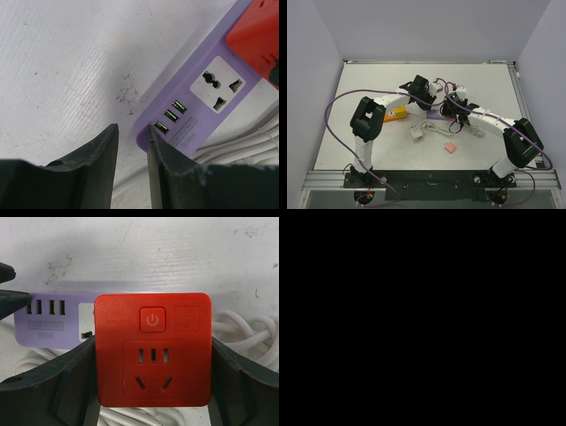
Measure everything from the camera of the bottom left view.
The real width of the red plug at (152, 347) is roughly 57 millimetres.
Relative to the camera, the purple power strip at (47, 325) sits at a depth of 191 millimetres.
The distance between the lens and the red plug at (152, 347) is 109 millimetres.
